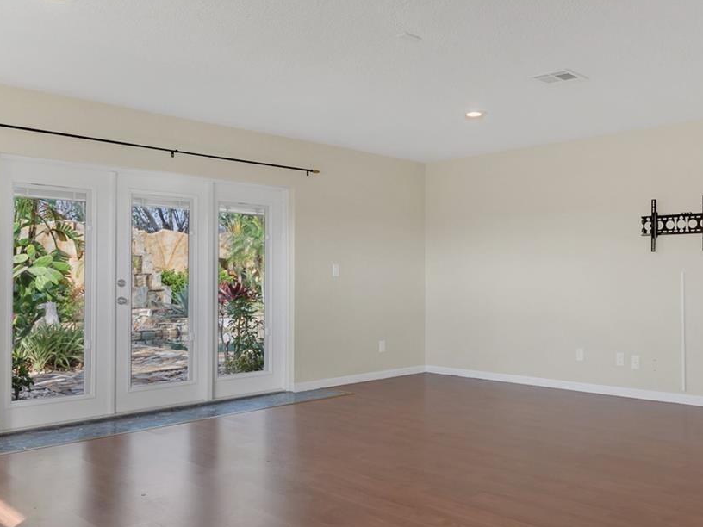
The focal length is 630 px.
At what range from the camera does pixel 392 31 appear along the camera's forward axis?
3.81m

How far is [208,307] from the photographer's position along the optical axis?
21.1 ft

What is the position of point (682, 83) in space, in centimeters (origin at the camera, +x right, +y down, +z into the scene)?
(251, -137, 441)

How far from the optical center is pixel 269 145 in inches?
268

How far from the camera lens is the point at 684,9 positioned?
10.5 feet

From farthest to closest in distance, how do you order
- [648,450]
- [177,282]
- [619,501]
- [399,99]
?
[177,282]
[399,99]
[648,450]
[619,501]

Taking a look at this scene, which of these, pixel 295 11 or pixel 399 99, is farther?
pixel 399 99

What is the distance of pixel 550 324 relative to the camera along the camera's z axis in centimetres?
670

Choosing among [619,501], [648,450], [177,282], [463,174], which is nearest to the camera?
[619,501]

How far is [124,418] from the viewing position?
229 inches

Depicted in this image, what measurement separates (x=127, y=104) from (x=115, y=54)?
1370 millimetres

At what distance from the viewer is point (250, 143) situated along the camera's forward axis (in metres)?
6.68

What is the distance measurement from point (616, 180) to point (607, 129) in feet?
1.73

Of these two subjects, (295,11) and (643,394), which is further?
(643,394)

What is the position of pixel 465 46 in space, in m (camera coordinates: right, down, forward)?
(0.75, -1.38, 3.97)

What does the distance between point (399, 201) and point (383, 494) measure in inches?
194

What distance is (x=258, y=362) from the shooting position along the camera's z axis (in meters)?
6.85

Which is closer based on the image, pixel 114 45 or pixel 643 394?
pixel 114 45

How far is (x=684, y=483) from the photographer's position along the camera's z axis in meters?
3.36

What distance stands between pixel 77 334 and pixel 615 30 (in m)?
4.81

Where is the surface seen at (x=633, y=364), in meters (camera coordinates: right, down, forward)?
(2.84, 1.02, 5.92)

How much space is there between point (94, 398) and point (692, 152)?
19.0ft

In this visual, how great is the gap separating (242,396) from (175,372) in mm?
734
